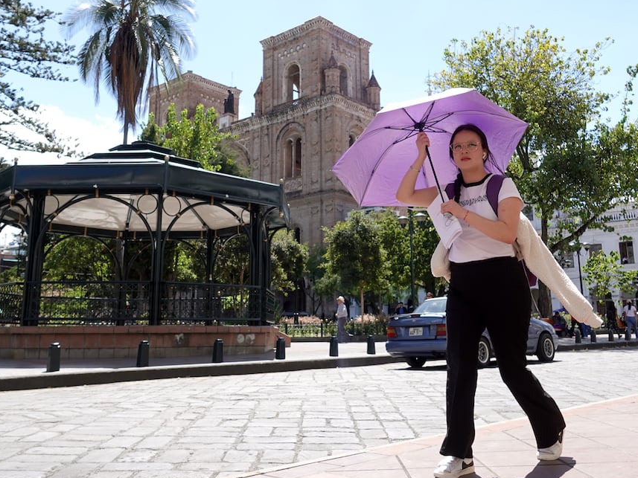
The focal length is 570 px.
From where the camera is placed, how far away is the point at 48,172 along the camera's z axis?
462 inches

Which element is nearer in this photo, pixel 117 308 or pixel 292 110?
pixel 117 308

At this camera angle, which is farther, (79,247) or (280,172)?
(280,172)

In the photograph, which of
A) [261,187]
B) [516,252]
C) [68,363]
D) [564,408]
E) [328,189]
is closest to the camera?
[516,252]

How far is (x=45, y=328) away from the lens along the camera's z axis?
11.4 meters

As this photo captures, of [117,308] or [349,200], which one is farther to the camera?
[349,200]

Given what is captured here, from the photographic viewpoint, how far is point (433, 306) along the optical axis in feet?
38.2

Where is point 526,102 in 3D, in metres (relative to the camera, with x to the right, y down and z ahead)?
(8.56, -5.61, 23.32)

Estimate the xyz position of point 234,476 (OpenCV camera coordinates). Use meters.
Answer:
(-0.46, 1.31, 3.12)

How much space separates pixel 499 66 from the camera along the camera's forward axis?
24.4 m

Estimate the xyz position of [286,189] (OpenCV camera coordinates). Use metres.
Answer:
(-3.15, -4.80, 54.79)

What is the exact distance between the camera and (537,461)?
10.4 feet

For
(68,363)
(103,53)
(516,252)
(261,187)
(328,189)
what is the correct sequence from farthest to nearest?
1. (328,189)
2. (103,53)
3. (261,187)
4. (68,363)
5. (516,252)

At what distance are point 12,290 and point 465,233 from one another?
12021mm

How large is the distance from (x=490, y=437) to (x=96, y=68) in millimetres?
22070

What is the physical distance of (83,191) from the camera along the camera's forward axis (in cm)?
1194

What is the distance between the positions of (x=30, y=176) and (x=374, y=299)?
35.3 meters

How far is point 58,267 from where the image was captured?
940 inches

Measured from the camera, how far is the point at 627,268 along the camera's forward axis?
4199cm

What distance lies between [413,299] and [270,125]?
35.1m

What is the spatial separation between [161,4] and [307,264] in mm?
28039

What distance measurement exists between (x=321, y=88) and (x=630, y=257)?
99.6ft

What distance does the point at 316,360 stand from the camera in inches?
455
